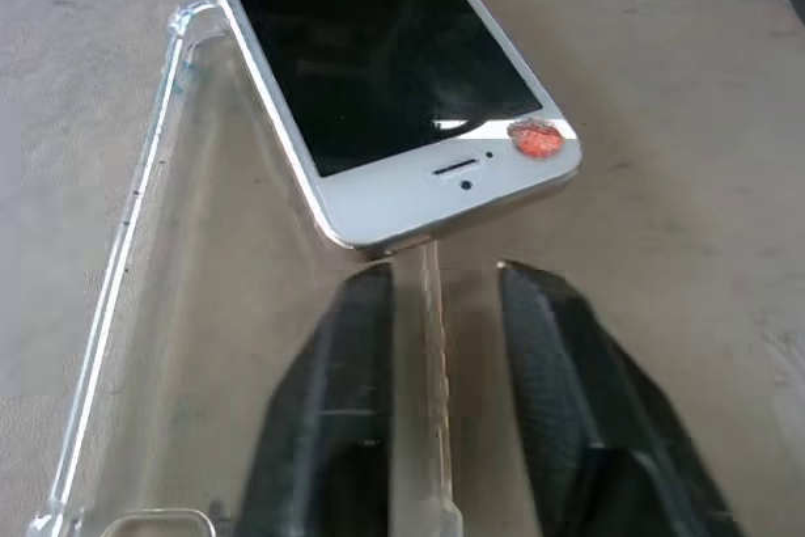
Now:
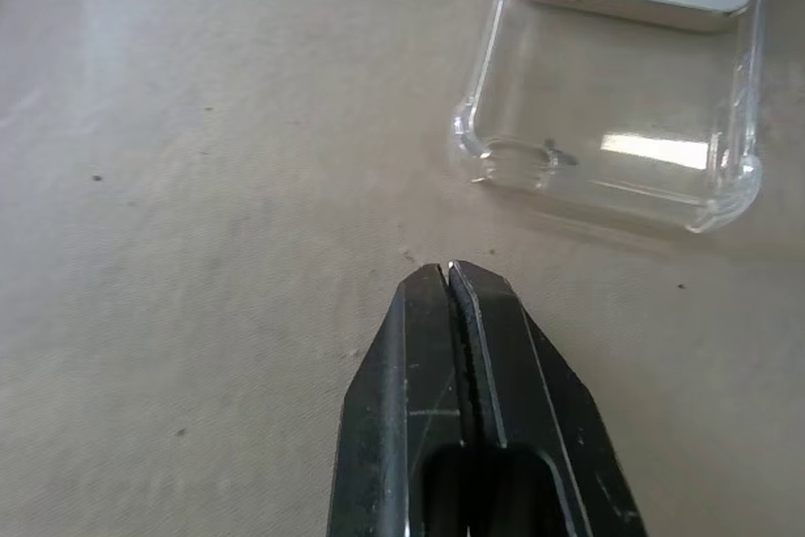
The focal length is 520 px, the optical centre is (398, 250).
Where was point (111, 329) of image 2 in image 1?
out of view
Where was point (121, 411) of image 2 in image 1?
out of view
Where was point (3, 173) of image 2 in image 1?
out of view
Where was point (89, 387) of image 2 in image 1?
out of view
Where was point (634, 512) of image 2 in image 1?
on the gripper
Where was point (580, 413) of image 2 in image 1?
on the gripper
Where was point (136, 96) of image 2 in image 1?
out of view
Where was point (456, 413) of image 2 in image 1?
on the gripper
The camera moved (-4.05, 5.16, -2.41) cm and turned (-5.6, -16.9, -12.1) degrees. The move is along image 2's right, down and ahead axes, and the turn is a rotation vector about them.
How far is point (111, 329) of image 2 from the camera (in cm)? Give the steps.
In image 1: out of view, so can't triangulate
Depth by eye ~ 11.4 cm
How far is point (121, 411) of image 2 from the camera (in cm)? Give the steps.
In image 1: out of view, so can't triangulate
Depth by eye ~ 10.7 cm
